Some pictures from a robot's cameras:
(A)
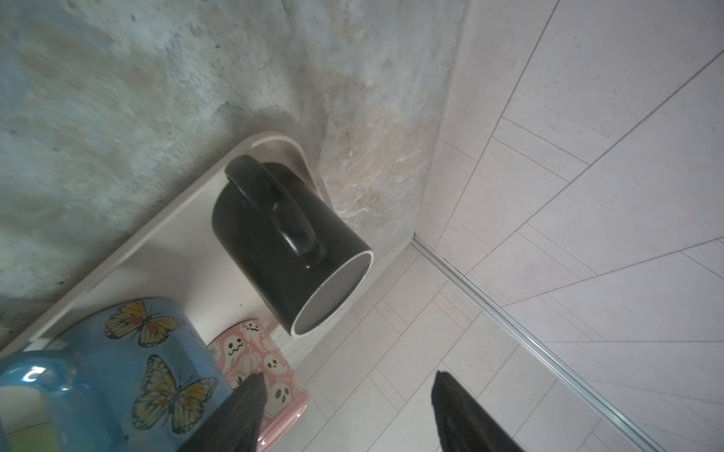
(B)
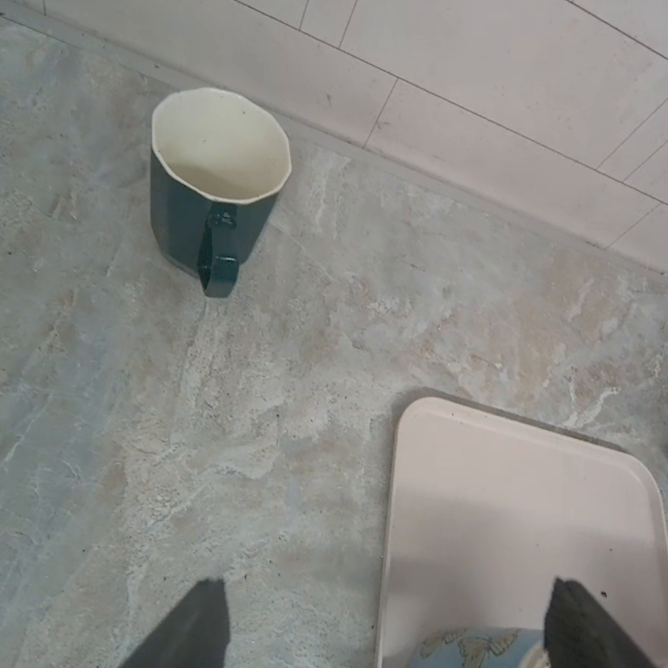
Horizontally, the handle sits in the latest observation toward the left.
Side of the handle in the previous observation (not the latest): left.
